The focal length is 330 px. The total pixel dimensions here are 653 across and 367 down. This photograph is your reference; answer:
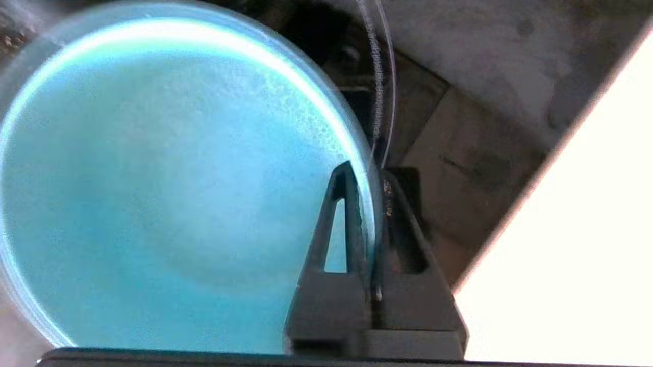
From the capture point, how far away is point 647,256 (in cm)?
14.9

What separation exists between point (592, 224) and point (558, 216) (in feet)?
0.06

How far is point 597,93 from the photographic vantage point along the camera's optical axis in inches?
5.37

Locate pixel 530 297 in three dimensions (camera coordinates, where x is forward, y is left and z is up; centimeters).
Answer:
(15.2, -9.4, -5.1)

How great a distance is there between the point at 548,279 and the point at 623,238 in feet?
0.12

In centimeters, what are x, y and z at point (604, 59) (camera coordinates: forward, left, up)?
(13.1, -11.1, 5.2)

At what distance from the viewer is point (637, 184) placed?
143mm

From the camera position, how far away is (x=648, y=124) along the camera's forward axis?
0.14m

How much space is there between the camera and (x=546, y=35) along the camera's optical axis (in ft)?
0.44

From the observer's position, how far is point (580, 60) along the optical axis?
130mm

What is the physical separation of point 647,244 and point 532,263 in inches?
2.11

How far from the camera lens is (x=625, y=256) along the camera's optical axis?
0.490 feet

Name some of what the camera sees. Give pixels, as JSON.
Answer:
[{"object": "teal bowl", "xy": [169, 189]}]

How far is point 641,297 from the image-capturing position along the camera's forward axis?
0.15m

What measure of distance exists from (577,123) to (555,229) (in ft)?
0.15
